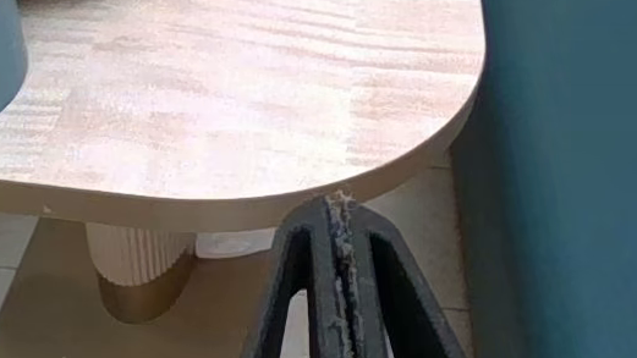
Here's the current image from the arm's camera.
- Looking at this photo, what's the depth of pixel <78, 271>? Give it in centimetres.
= 120.6
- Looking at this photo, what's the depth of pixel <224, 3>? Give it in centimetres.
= 44.0
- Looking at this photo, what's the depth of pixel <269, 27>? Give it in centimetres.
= 42.5
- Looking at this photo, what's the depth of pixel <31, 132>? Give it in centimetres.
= 34.8
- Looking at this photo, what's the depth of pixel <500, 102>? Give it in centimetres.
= 94.5
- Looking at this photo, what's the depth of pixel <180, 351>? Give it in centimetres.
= 111.5
